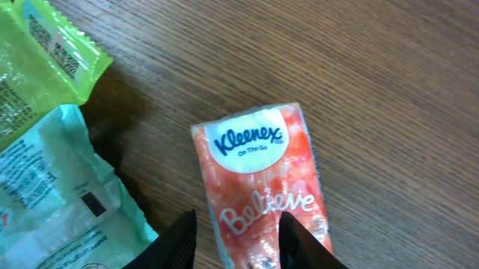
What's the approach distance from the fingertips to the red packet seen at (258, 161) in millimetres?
19
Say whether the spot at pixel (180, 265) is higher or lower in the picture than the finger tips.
lower
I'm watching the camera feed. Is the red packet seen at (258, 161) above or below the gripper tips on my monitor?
above
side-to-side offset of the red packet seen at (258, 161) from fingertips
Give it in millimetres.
right: 9
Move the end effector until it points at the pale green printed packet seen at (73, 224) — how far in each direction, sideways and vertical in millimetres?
left: 64, down: 1
